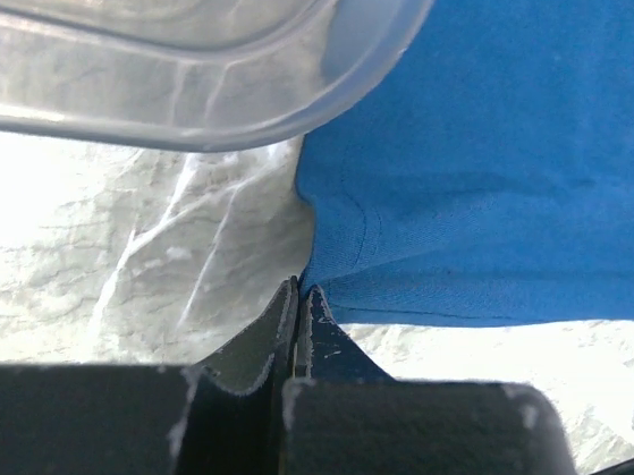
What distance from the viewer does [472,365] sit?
26.6 cm

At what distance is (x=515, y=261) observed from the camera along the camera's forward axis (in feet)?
0.771

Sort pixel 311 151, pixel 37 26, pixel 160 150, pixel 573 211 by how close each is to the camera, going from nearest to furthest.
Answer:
pixel 37 26, pixel 160 150, pixel 311 151, pixel 573 211

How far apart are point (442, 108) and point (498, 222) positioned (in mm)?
66

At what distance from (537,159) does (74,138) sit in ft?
0.651

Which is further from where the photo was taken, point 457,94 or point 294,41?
point 457,94

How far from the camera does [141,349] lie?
17.3cm

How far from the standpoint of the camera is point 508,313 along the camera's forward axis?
0.246m

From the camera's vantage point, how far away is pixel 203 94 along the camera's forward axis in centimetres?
15.1

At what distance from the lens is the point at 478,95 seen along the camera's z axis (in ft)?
0.620

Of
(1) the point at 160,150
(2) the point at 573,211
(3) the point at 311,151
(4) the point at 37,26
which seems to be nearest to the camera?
(4) the point at 37,26

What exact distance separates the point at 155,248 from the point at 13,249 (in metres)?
0.044

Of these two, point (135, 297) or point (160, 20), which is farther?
point (135, 297)

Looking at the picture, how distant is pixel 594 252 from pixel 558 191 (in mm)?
61

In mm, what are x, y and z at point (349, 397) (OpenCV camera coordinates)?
(2, 12, 33)

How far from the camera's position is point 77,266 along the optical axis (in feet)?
0.503

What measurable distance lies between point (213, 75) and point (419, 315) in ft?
0.479

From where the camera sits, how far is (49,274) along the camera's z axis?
0.150 meters

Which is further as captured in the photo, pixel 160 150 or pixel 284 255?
pixel 284 255

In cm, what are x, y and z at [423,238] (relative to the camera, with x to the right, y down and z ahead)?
(4.8, 0.1, 19.9)

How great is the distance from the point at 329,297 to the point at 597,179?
16.3 cm

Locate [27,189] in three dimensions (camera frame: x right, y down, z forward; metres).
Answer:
(-0.091, -0.015, 0.140)

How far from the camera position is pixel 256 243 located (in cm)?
17.9
